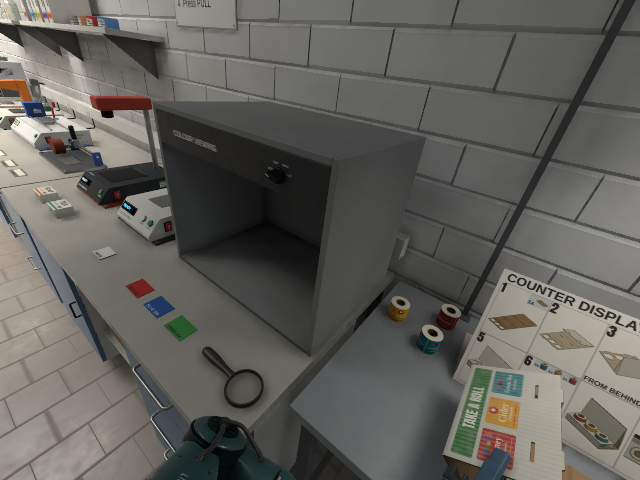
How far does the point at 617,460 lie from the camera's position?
561mm

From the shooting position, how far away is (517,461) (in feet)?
1.352

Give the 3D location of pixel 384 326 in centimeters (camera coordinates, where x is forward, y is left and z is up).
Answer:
(82.9, -19.0, -25.4)

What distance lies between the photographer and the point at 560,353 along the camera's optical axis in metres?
0.616

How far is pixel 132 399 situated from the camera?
1.401 m

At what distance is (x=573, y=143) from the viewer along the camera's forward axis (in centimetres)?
64.5

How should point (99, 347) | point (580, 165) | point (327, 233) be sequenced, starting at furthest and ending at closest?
point (99, 347), point (580, 165), point (327, 233)

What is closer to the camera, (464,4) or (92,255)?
(464,4)

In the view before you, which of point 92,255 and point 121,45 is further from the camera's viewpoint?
point 121,45

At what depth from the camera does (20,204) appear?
1.174 metres

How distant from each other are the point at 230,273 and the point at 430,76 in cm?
83.2

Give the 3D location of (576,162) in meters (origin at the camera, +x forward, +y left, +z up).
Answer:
(0.653, -0.594, 0.180)

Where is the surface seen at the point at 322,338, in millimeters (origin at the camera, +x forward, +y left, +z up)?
(727, -6, -254)

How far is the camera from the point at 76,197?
1.281 m

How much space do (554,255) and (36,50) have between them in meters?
4.118

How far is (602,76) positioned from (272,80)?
96.6cm

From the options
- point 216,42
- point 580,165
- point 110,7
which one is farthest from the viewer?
point 110,7

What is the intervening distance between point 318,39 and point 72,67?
2446 mm

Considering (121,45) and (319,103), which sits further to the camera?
(121,45)

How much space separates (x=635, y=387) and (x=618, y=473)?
173 mm

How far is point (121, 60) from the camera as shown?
5.684 feet

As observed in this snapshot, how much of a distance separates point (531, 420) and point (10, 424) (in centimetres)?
196.8

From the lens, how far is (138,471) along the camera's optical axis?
116.6 centimetres
